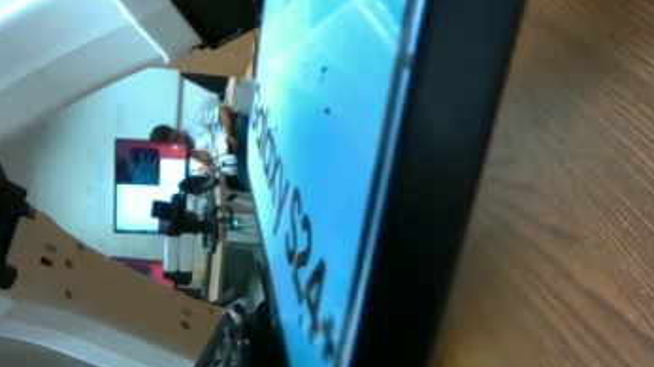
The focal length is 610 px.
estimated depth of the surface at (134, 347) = 39.2 cm
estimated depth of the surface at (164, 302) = 41.1 cm
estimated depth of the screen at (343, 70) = 5.8 cm
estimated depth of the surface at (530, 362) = 37.4 cm
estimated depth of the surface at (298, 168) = 7.3 cm
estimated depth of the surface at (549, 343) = 35.6 cm
